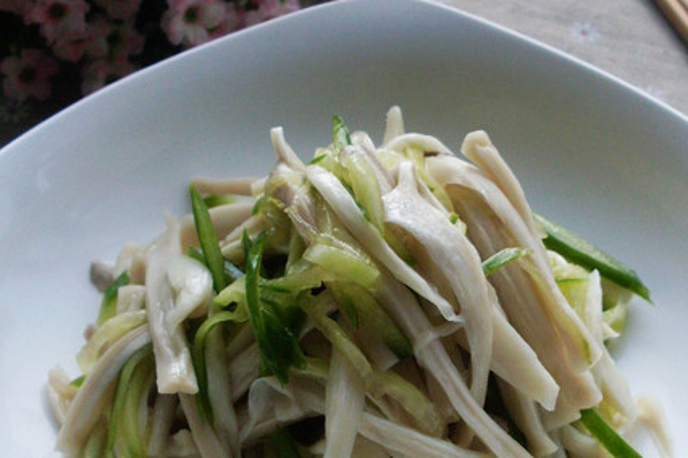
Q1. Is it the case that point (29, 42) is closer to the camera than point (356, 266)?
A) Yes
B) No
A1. B

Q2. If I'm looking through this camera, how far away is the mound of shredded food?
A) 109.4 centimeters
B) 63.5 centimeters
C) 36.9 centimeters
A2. C

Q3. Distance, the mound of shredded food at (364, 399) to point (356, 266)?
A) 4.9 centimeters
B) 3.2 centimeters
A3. B

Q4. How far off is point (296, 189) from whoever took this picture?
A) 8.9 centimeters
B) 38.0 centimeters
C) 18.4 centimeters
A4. B

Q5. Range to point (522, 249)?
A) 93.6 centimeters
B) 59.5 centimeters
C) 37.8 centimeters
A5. C

